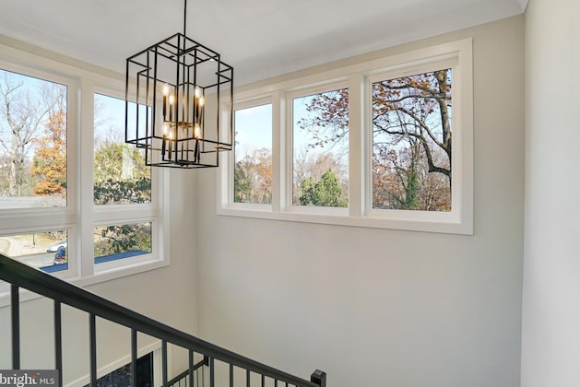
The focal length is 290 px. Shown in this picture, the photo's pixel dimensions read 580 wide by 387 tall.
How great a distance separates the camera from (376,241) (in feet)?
7.46

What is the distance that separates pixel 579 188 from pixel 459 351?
154cm

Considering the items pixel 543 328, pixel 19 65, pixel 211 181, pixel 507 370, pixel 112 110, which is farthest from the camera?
pixel 211 181

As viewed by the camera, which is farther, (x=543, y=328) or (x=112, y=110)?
(x=112, y=110)

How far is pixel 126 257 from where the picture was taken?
289cm

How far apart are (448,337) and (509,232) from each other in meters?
0.83

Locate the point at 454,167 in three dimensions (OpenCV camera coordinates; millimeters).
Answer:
(1159, -185, 2043)

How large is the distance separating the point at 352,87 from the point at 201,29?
4.10 feet

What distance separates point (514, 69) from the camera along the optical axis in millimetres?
1781

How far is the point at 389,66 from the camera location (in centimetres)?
220

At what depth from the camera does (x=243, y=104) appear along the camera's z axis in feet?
10.3

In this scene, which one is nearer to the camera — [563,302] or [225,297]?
[563,302]

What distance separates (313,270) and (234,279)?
1.01 metres

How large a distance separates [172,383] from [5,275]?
131 inches

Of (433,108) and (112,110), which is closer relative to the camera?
(433,108)

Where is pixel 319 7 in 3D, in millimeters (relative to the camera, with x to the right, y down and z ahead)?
(197, -1236, 1926)

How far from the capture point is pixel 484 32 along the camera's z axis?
73.7 inches

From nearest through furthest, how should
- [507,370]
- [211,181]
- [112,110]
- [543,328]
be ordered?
[543,328] < [507,370] < [112,110] < [211,181]

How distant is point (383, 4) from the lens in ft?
6.15

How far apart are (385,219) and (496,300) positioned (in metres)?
0.85

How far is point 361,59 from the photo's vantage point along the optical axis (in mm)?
2329

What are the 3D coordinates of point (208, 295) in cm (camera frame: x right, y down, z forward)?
(-94, 119, 336)

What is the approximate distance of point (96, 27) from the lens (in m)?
2.14
